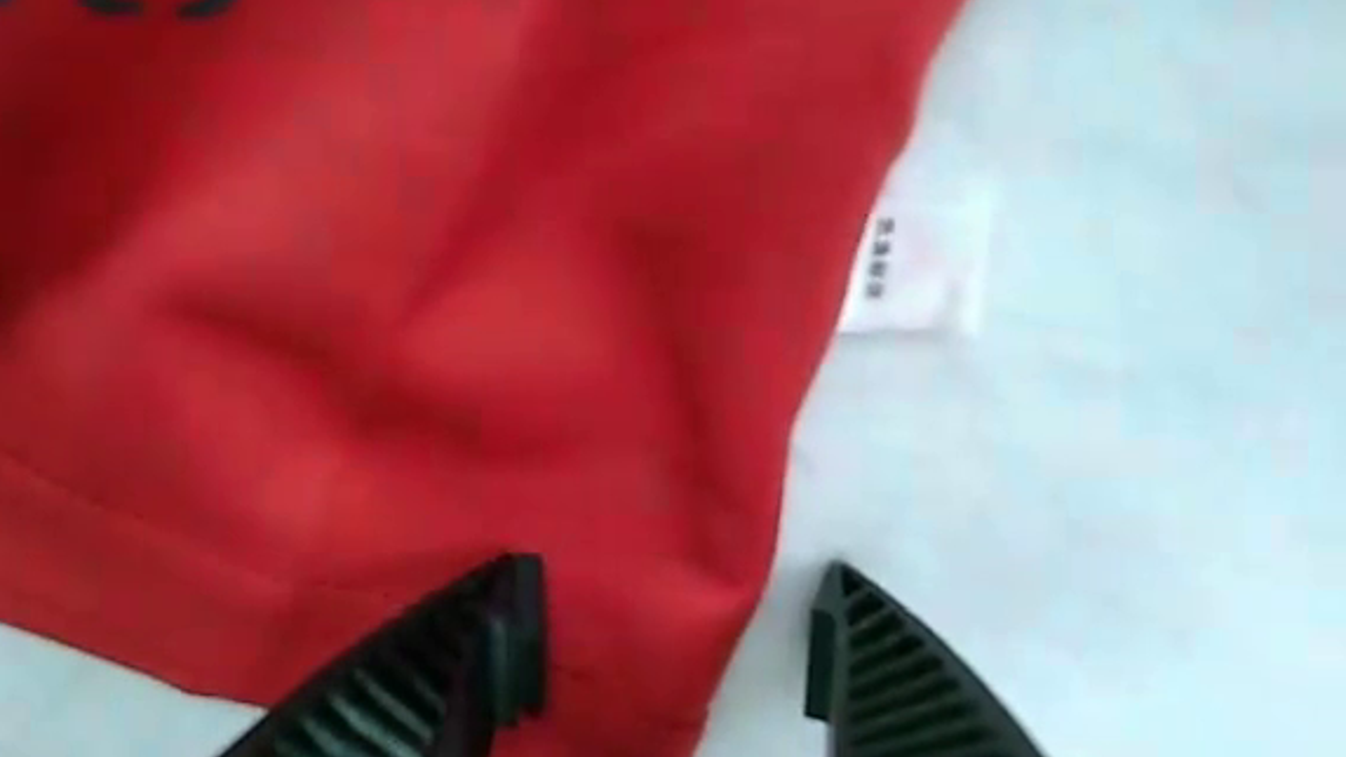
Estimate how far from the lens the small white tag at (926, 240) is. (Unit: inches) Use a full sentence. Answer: Along the camera's viewing axis, the small white tag at (926, 240) is 4.2 in out.
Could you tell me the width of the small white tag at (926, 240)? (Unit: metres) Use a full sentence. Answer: To grasp the small white tag at (926, 240), the gripper must open about 0.012 m.
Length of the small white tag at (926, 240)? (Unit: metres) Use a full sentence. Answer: Physically, the small white tag at (926, 240) is about 0.017 m in length.
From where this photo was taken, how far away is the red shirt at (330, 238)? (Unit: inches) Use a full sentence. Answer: The distance from the camera to the red shirt at (330, 238) is 4.6 in.
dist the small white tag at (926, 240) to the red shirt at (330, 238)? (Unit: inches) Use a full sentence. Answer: The segment joining the small white tag at (926, 240) and the red shirt at (330, 238) has a length of 2.5 in.
